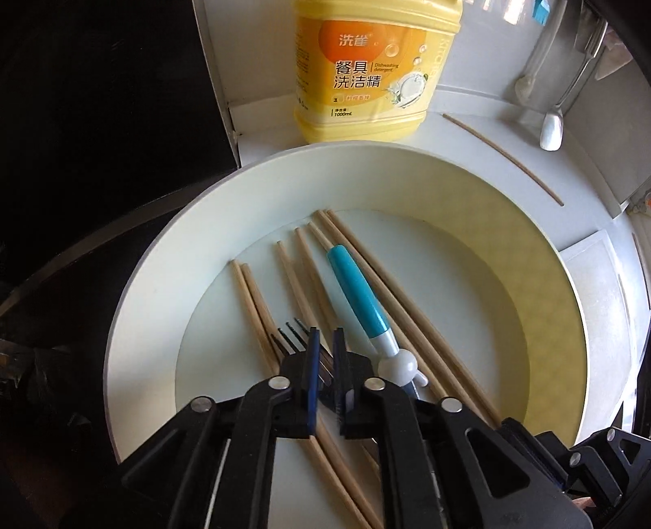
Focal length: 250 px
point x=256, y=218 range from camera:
147 millimeters
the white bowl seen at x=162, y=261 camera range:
108 millimeters
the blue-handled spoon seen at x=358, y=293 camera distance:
132 millimeters
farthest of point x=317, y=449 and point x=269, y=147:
point x=269, y=147
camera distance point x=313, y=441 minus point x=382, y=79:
-29 millimeters
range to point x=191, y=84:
114 millimeters
